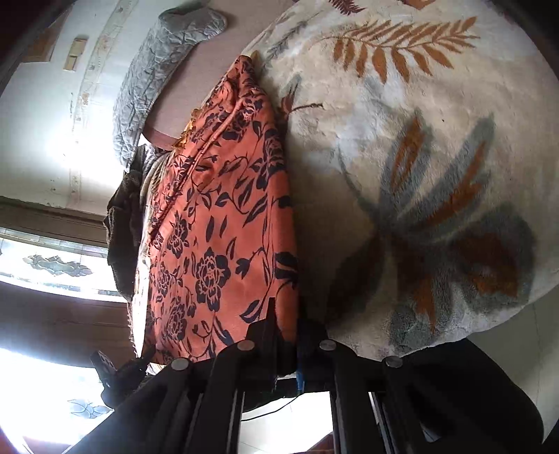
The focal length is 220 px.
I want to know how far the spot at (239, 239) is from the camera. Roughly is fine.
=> Somewhere near 20 cm.
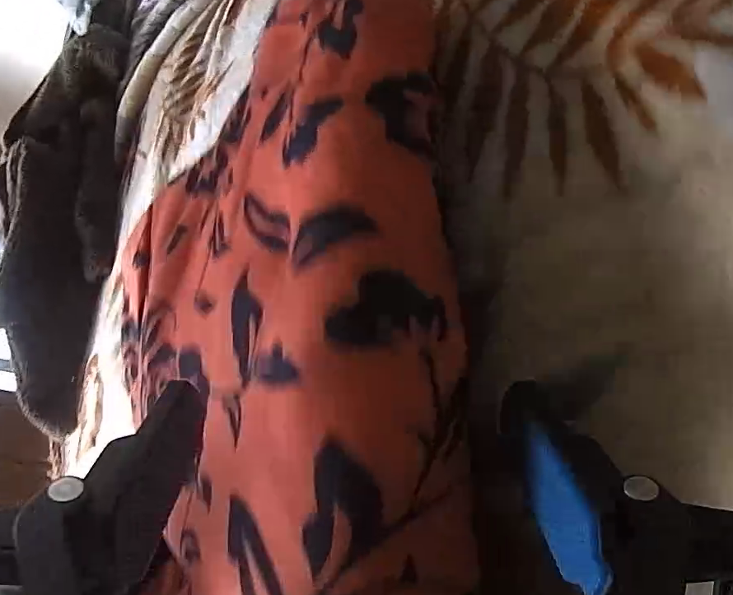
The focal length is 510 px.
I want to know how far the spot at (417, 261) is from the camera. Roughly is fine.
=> Somewhere near 13 cm.
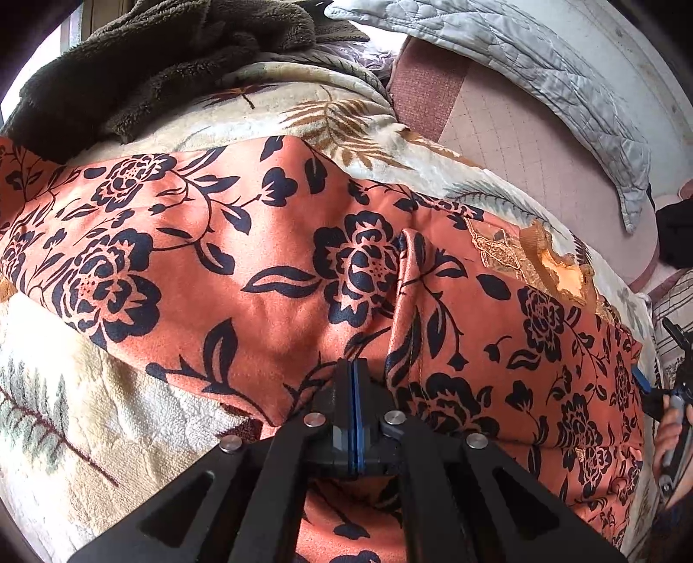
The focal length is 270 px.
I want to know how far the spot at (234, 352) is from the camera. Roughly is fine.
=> Somewhere near 10 cm.
